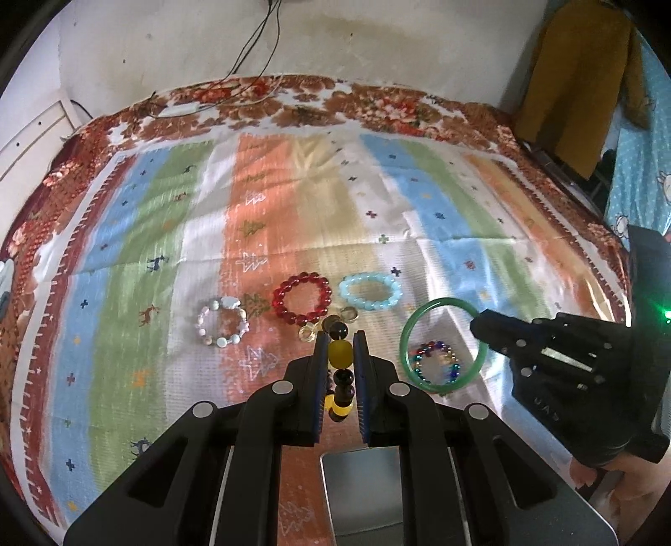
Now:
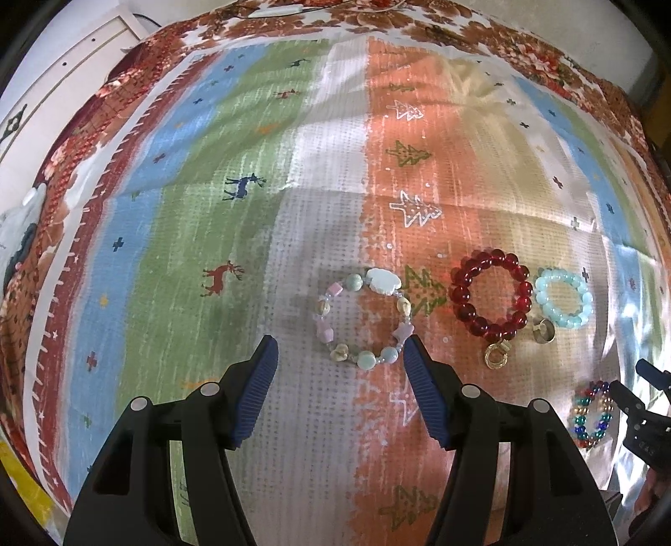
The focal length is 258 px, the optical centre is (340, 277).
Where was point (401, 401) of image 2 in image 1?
[247, 365]
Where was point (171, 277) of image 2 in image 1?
[121, 319]
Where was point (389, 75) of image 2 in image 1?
[248, 169]
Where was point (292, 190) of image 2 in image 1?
[183, 262]
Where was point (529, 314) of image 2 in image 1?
[331, 306]
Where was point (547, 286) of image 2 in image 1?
[348, 286]
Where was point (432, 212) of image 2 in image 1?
[261, 261]
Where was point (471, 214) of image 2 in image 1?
[289, 256]
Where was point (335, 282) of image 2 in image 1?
[204, 307]
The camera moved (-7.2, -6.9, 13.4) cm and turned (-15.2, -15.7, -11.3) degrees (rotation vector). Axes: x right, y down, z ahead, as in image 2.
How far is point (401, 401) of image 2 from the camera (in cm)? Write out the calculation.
Same point in image 1: (247, 365)
Lens distortion: too large to triangulate
Depth ≈ 14.3 cm
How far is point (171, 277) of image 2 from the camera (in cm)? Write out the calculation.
Same point in image 1: (121, 319)
Lens distortion: too large to triangulate
Depth ≈ 17.0 cm
